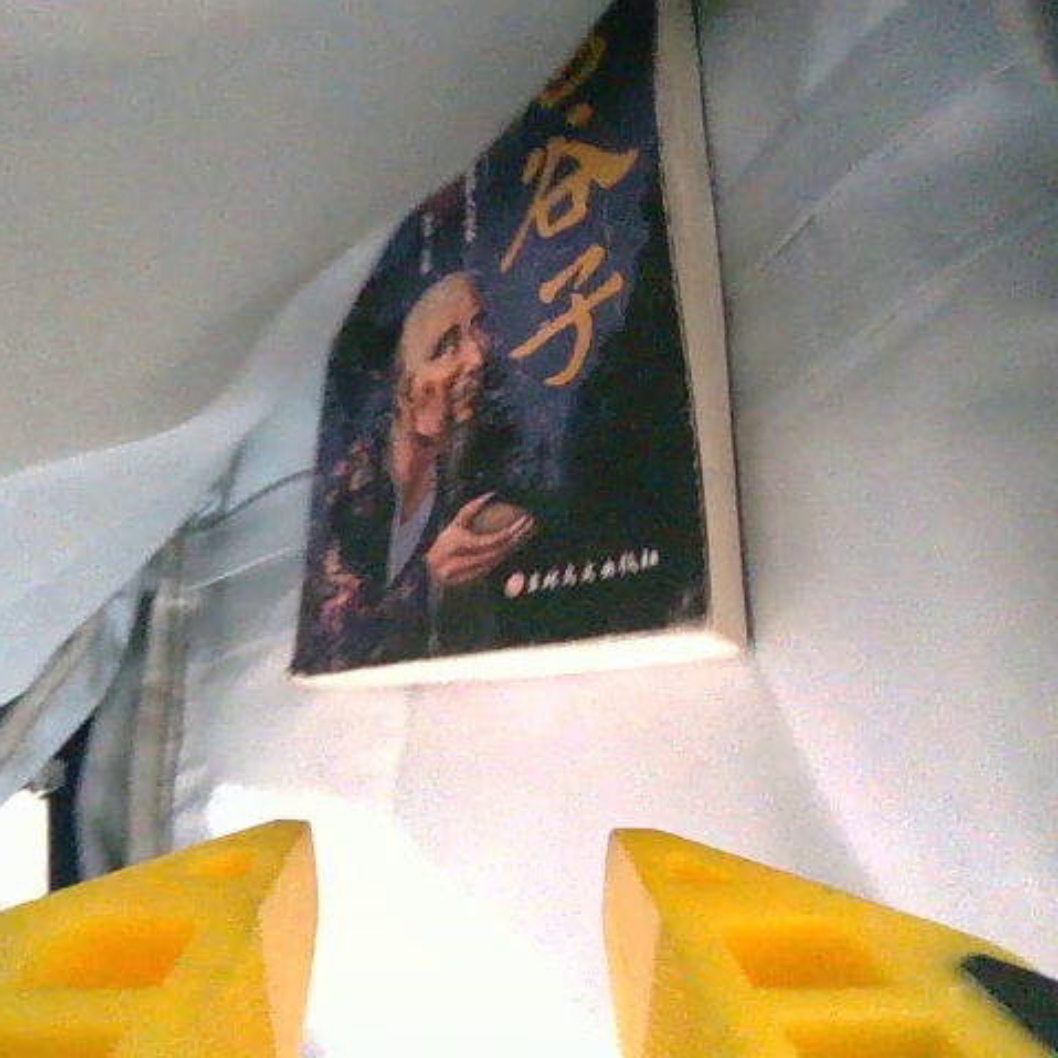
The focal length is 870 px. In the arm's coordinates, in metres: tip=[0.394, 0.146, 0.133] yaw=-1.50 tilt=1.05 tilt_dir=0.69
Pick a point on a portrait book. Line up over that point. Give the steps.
Portrait book: pixel (513, 420)
Going straight down, the gripper lands at: (859, 864)
Offset right in the picture ≈ -0.060 m
Offset up in the picture ≈ 0.104 m
Picture right, in the arm's axes = (cos(yaw), sin(yaw)) = (cos(-1.50), sin(-1.50)) = (0.071, -0.997)
Picture up, in the arm's axes = (-sin(yaw), cos(yaw)) = (0.997, 0.071)
Move = offset right × picture right + offset up × picture up = -0.060 × (0.071, -0.997) + 0.104 × (0.997, 0.071) = (0.099, 0.067) m
Target = tip + move = (0.394, 0.146) + (0.099, 0.067) = (0.493, 0.213) m
Length of the move = √(0.099² + 0.067²) = 0.120 m
Lined up to begin with (within 0.02 m)? 0.120 ≥ 0.02, so no
